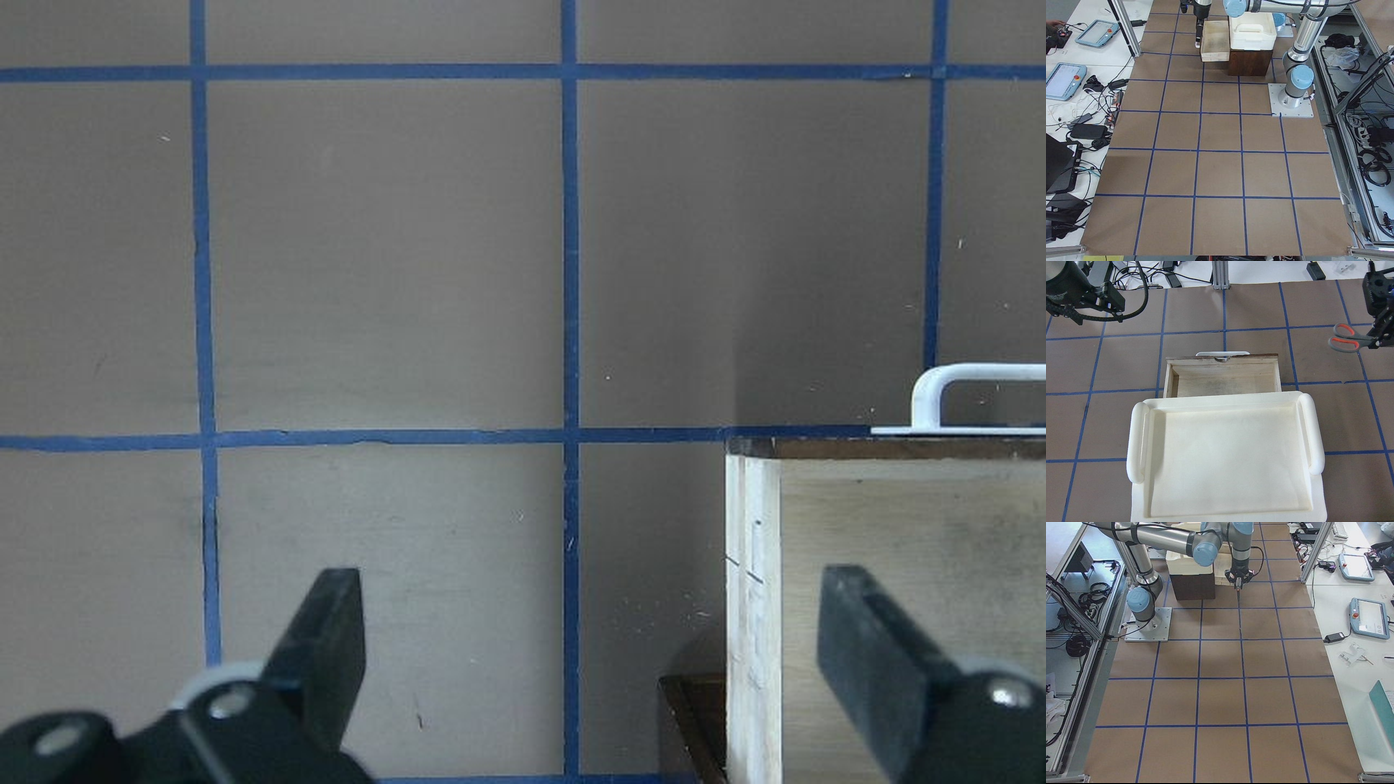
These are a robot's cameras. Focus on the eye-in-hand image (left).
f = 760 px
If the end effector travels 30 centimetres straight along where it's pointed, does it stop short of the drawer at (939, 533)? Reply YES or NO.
NO
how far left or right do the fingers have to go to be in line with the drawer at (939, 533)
19 centimetres to the right
